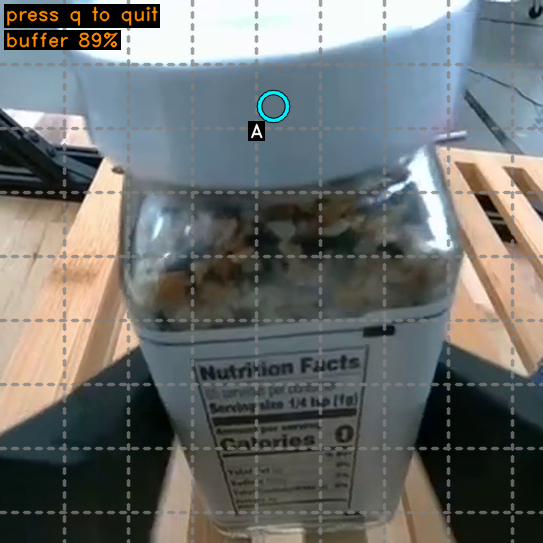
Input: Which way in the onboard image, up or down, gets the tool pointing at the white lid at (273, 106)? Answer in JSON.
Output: {"estimate": "up"}
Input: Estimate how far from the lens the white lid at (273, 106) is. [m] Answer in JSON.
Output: {"estimate_m": 0.045}
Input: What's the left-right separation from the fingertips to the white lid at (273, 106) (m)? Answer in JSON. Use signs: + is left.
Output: {"left_m": 0.008}
